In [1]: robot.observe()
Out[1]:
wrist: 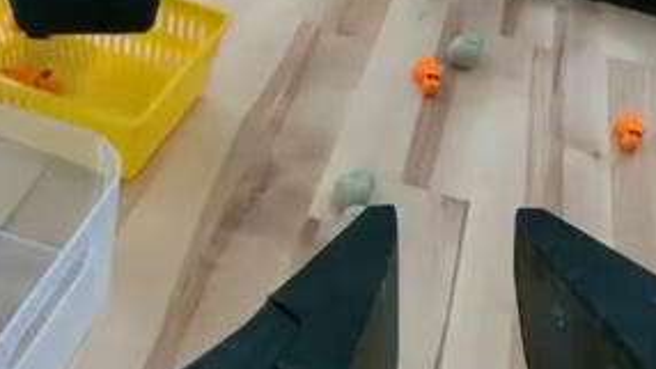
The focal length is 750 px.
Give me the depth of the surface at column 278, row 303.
7.6 centimeters
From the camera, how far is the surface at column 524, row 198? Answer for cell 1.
44.8 centimeters
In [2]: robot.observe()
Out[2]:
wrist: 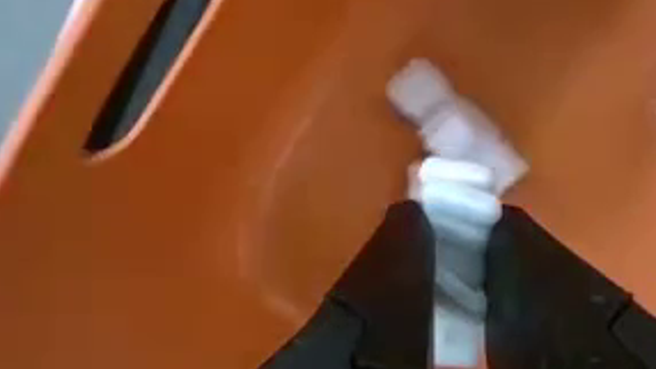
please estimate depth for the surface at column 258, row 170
17.7 centimeters
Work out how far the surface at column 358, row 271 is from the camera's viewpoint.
8.4 centimeters
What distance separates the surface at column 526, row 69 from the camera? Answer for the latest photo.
15.8 centimeters
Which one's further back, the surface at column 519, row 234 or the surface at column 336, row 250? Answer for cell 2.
The surface at column 336, row 250
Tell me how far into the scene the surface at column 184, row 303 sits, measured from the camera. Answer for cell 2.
17.1 centimeters
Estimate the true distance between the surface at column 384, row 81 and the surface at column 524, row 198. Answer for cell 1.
12.8 centimeters
